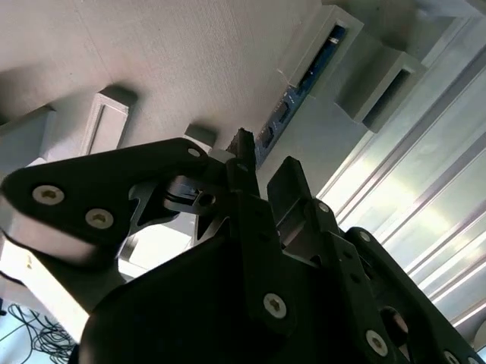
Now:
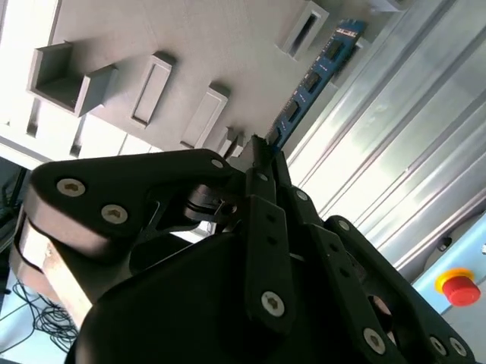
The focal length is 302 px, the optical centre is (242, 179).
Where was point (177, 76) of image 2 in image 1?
[140, 117]
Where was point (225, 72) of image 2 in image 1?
[208, 110]
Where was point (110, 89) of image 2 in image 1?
[48, 138]
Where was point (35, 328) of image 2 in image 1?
[33, 349]
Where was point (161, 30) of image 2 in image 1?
[111, 55]
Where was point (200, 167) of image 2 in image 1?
on the gripper
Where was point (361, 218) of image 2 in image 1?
hidden
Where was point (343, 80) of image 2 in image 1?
[383, 121]
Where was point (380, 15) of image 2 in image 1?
[434, 22]
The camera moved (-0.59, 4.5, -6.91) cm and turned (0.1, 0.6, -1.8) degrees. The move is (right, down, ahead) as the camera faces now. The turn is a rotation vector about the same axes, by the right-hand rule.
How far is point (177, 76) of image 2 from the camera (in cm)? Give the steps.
In image 1: (140, 117)
Lens distortion: small
Corrected for the turn = (140, 117) rotated by (-0.1, -0.6, 1.8) degrees = (139, 114)
Shift in x = 139 - 177 = -38 px
Pixels from centre = 139 - 242 = -103 px
Depth = (focal length * move right - pixels from centre * move ahead) / shift = (302 * (-0.59) - (-103) * (-6.91)) / (-38) = (-178.18 - 711.73) / (-38) = -889.91 / (-38) = 23.4 cm
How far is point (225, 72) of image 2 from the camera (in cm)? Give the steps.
In image 1: (208, 110)
Lens distortion: small
Corrected for the turn = (208, 110) rotated by (-0.1, -0.6, 1.8) degrees = (207, 109)
Shift in y = 109 - 72 = 37 px
Pixels from centre = 109 - 179 = -70 px
Depth = (focal length * move down - pixels from centre * move ahead) / shift = (302 * 4.5 - (-70) * (-6.91)) / 37 = (1359 - 483.7) / 37 = 875.3 / 37 = 23.7 cm
